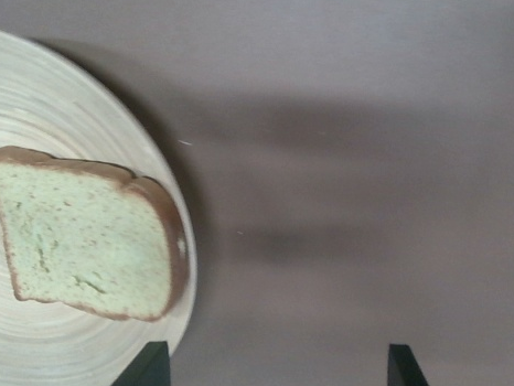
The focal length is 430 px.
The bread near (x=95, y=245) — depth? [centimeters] 29.6 centimeters
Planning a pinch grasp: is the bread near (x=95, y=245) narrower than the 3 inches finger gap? no
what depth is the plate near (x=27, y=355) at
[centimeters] 35.2 centimeters
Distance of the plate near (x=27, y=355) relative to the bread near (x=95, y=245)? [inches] 5.6 inches
